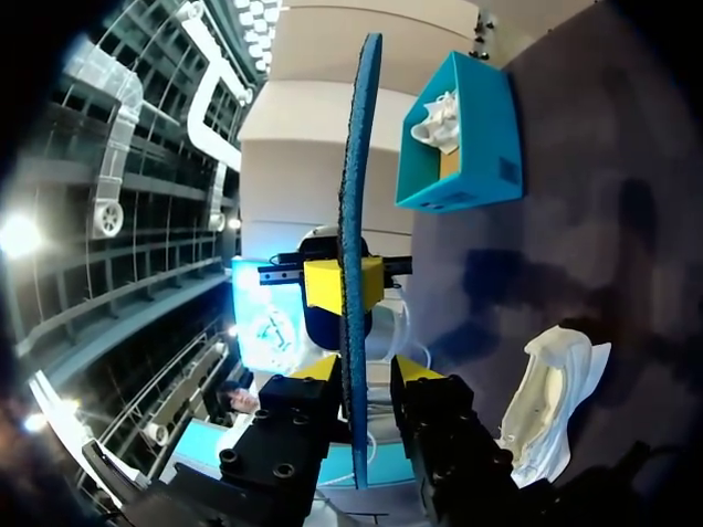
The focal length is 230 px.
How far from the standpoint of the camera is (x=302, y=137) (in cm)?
145.0

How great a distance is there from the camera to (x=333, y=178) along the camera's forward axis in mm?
1668

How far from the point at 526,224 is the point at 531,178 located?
0.085 metres

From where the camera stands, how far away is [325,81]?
1.595 metres

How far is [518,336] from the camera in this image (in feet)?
0.996

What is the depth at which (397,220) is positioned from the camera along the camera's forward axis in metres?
1.906

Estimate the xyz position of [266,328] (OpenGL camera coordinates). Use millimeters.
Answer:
(-696, -525, -1763)

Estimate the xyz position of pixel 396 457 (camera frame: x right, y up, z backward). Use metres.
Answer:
(0.454, -2.152, -1.874)

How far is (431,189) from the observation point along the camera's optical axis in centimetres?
41.0

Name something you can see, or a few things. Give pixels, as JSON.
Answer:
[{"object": "insole", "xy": [357, 198]}]

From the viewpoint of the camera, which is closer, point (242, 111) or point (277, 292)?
point (277, 292)

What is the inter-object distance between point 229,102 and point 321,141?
18.126 ft

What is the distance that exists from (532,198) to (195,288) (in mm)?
6406

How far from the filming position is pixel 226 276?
19.806 feet

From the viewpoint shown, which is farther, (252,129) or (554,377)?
(252,129)

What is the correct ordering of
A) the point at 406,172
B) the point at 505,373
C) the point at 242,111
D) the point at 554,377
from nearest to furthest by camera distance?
the point at 554,377
the point at 505,373
the point at 406,172
the point at 242,111

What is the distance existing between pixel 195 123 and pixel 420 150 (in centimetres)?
492.1

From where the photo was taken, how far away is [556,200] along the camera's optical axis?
240 millimetres
